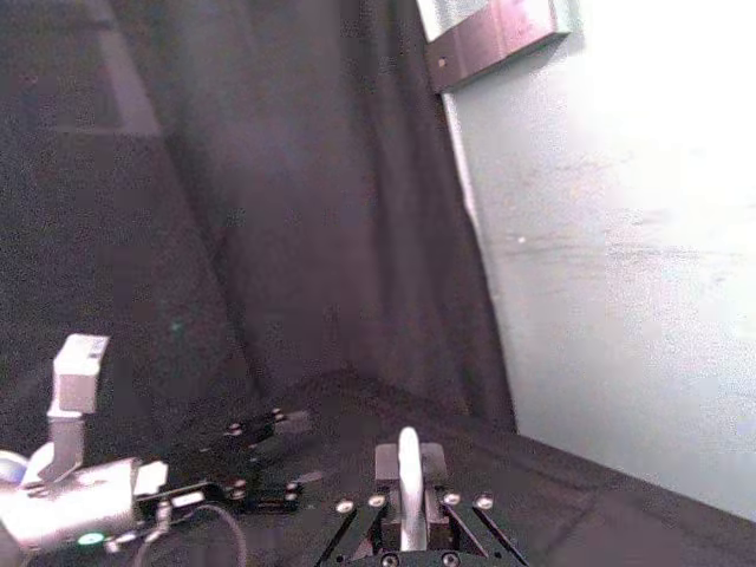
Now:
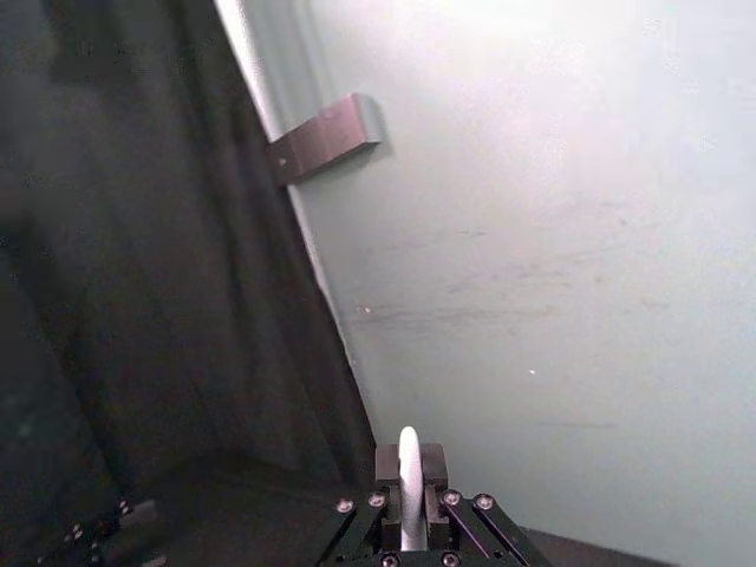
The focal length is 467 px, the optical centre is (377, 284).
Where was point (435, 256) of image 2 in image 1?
[622, 179]
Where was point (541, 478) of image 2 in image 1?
[721, 456]
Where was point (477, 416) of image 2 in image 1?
[645, 372]
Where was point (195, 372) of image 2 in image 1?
[332, 288]
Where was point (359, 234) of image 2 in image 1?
[524, 151]
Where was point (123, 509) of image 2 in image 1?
[276, 415]
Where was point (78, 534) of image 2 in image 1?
[236, 432]
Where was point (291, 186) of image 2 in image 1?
[446, 93]
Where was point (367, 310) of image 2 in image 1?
[521, 240]
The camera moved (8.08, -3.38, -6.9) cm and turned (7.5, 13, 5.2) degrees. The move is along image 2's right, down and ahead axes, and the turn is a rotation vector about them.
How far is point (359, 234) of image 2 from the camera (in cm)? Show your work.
In image 1: (524, 151)
Lens distortion: small
Without the rotation = (524, 151) rotated by (-7.5, -13, -5.2) degrees = (402, 212)
Disparity in x = 402 - 359 = 43 px
Pixels from centre = 402 - 377 = 25 px
Depth = (focal length * move right - pixels from centre * move ahead) / disparity = (467 * 8.08 - 25 * (-6.9)) / 43 = (3773.36 - (-172.5)) / 43 = 3945.86 / 43 = 91.8 cm
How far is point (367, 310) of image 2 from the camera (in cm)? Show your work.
In image 1: (521, 240)
Lens distortion: small
Without the rotation = (521, 240) rotated by (-7.5, -13, -5.2) degrees = (409, 294)
Disparity in x = 409 - 367 = 42 px
Pixels from centre = 409 - 377 = 32 px
Depth = (focal length * move right - pixels from centre * move ahead) / disparity = (467 * 8.08 - 32 * (-6.9)) / 42 = (3773.36 - (-220.8)) / 42 = 3994.16 / 42 = 95.1 cm
